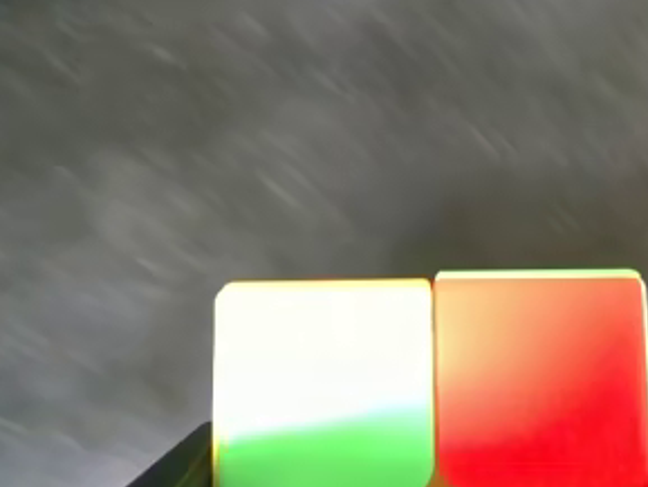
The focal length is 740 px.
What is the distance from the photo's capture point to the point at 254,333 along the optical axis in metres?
0.086

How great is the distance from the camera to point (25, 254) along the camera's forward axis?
0.643 feet

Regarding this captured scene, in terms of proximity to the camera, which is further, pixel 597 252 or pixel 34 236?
pixel 34 236

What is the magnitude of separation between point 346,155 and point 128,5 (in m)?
0.075

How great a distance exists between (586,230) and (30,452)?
142mm

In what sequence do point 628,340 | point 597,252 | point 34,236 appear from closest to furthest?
1. point 628,340
2. point 597,252
3. point 34,236

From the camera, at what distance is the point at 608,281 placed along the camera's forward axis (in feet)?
0.261

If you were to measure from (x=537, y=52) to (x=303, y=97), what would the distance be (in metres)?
0.063

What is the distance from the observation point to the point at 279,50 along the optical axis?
0.199m

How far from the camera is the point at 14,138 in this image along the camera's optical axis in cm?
20.4

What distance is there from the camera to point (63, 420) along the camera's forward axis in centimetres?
18.5

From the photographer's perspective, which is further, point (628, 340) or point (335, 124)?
point (335, 124)

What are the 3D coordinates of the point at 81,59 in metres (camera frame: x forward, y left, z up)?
(0.206, 0.064, 0.049)

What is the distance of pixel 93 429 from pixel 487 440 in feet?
0.422

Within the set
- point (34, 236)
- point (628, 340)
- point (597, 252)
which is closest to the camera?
point (628, 340)

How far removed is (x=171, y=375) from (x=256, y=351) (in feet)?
0.340

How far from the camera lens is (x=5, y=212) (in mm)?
200

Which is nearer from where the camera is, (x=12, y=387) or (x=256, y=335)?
(x=256, y=335)

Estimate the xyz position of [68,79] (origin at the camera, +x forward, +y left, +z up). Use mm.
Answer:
(206, 67, 44)

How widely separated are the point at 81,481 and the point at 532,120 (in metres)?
0.139

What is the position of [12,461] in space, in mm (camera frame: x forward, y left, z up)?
(184, 71, -50)

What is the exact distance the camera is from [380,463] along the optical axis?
80 millimetres

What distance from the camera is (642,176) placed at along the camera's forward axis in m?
0.176
